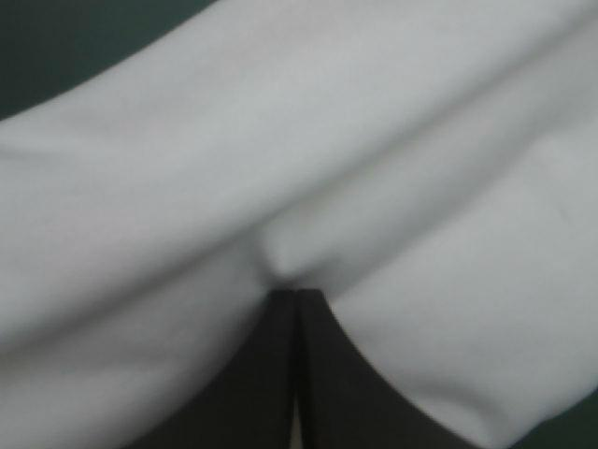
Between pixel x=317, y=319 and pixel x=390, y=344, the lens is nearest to pixel x=317, y=319.
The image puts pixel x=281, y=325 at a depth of 0.095 meters.
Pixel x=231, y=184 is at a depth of 0.112 meters.
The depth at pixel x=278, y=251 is 0.118 meters.
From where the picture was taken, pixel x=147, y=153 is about 0.111 meters away.
